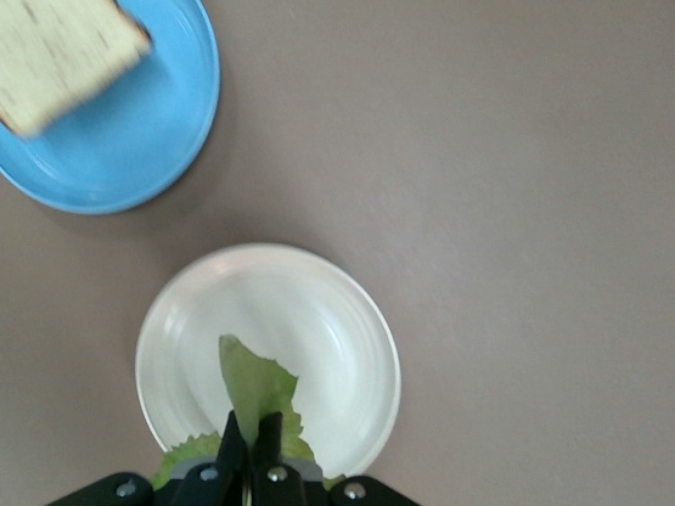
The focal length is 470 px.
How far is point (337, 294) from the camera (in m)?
0.35
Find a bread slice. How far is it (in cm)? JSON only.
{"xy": [33, 43], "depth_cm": 27.0}
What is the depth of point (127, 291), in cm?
38.0
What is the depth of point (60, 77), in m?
0.28
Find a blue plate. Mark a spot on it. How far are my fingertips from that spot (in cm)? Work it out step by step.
Where the fingertips would meet: at (257, 441), depth ≈ 16.4 cm
Blue plate: at (122, 146), depth ≈ 36.0 cm
Forward = object depth − fingertip depth = 36.0 − 16.4 = 19.6 cm
Right of the fingertips ≈ -11.7 cm
Down from the fingertips ≈ -15.4 cm
Total distance = √(forward² + right² + down²) = √(19.6² + (-11.7)² + (-15.4)²) = 27.5 cm
